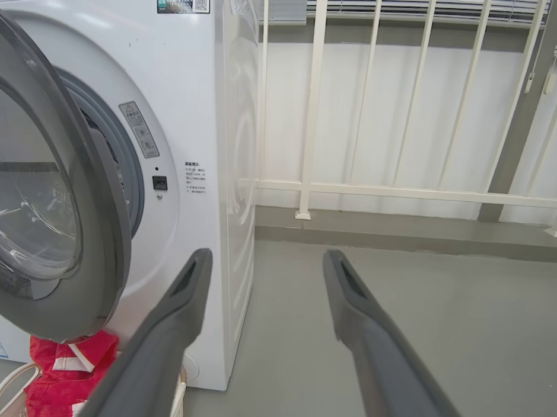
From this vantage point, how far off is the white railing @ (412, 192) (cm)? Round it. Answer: 143 centimetres
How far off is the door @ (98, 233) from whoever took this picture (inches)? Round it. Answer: 13 inches
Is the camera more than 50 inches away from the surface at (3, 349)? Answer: no
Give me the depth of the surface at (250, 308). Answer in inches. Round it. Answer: 35 inches
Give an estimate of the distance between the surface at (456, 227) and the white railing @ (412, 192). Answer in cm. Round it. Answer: 29 centimetres
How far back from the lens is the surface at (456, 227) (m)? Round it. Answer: 1.47 metres
